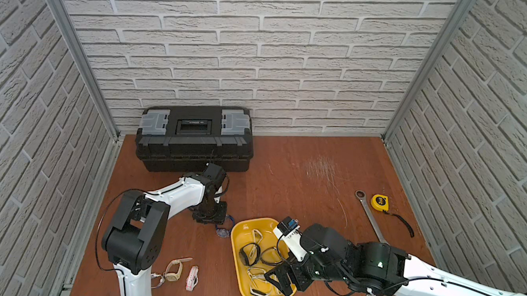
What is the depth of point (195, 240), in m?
0.935
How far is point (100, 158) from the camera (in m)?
1.169
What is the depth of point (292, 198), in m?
1.040
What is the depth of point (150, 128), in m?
1.002
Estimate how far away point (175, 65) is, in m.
1.023
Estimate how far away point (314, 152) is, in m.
1.182
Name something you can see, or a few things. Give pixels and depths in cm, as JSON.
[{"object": "cream oval face watch", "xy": [254, 292], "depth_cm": 81.4}, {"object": "white slim strap watch", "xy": [257, 236], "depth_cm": 91.1}, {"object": "black digital watch", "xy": [249, 253], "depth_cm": 88.6}, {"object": "pink white strap watch", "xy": [191, 281], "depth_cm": 81.6}, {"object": "yellow tape measure", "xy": [380, 203], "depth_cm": 99.6}, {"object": "silver ratchet wrench", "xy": [360, 194], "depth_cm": 104.1}]
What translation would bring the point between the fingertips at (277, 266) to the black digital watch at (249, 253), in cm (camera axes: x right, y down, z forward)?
-6.3, 2.5, 18.1
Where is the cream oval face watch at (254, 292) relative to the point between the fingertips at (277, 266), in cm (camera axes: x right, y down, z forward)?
-5.1, 11.3, 10.9
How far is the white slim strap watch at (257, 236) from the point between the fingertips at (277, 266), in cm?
20.9
